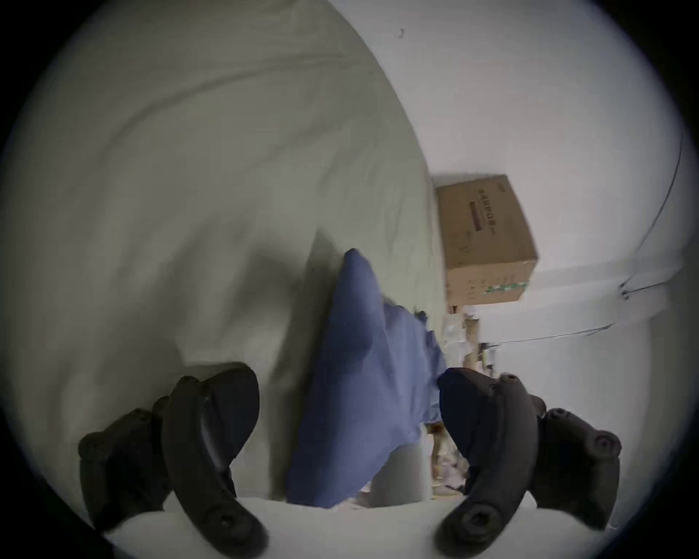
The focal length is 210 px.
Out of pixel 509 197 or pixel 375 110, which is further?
pixel 509 197

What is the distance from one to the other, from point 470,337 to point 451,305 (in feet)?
2.25

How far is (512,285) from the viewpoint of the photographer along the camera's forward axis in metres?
0.92

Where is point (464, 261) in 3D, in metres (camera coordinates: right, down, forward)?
(0.543, -0.092, 0.886)

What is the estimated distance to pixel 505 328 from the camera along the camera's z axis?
2.43m

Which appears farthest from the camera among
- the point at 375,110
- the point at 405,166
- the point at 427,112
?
the point at 427,112

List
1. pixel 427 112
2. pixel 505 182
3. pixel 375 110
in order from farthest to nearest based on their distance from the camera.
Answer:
pixel 505 182
pixel 427 112
pixel 375 110

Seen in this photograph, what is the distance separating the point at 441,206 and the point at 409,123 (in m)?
0.51

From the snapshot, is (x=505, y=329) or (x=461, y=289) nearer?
(x=461, y=289)

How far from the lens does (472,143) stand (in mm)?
816

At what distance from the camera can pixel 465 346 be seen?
905mm

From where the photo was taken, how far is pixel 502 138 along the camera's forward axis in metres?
0.72

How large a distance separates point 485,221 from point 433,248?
530 millimetres

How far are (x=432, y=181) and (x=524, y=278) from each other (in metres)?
0.75

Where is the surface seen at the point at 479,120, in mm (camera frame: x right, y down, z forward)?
(639, -791, 686)

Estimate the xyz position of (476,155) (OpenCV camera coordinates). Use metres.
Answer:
(0.703, -0.695, 0.879)

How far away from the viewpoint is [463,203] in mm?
1009

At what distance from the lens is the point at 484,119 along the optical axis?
670mm

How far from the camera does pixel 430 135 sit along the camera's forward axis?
2.780 ft

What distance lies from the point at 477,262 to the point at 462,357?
485mm

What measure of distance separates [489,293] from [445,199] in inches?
24.30

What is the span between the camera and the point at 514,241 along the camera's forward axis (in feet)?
2.56

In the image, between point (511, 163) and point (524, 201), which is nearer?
point (511, 163)
